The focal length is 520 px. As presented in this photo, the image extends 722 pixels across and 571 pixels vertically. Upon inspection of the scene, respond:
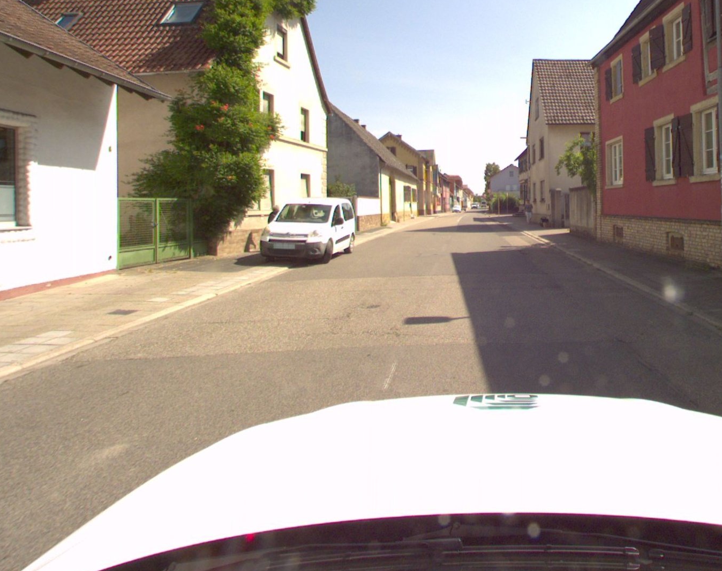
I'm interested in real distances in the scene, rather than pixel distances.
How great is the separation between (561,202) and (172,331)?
22622 mm

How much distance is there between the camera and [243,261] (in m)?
15.3

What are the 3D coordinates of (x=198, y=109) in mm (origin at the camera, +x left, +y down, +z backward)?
(4318, -4848, -15300)

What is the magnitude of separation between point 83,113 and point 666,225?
1294 centimetres

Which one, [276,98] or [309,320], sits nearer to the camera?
[309,320]

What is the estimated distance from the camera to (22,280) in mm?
10650

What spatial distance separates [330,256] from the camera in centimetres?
1459

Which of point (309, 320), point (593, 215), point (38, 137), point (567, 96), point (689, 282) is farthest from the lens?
point (567, 96)

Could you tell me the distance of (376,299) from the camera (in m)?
8.68

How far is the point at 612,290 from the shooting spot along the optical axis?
8.23 meters

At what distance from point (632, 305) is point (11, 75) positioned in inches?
422

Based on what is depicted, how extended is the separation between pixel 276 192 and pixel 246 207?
2206mm

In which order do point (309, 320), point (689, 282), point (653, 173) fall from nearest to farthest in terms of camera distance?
point (309, 320) → point (689, 282) → point (653, 173)

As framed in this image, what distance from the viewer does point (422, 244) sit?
19.8 metres

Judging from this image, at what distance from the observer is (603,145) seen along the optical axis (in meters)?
16.0

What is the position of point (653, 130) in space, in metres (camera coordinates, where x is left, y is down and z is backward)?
(-7.45, -3.83, -11.65)

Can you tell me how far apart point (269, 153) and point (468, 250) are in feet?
26.0

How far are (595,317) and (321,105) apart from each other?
19123mm

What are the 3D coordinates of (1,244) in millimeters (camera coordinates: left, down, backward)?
(5618, -786, -10158)

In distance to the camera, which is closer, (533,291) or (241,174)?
(533,291)

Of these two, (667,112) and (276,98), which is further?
(276,98)

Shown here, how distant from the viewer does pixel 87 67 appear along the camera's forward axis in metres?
9.67

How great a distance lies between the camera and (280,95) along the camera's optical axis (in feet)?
64.1
